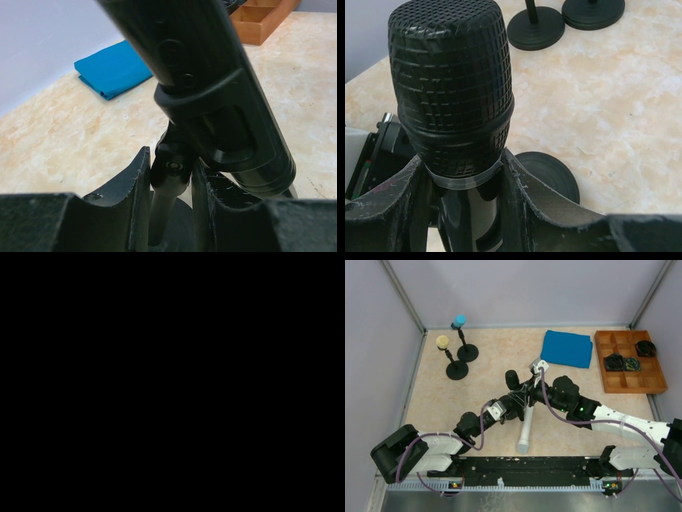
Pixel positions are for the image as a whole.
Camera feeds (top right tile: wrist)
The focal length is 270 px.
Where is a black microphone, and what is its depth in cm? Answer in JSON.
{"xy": [449, 74], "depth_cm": 8.3}
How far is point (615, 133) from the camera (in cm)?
38.1
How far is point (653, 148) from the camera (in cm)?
35.5
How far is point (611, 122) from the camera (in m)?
0.391
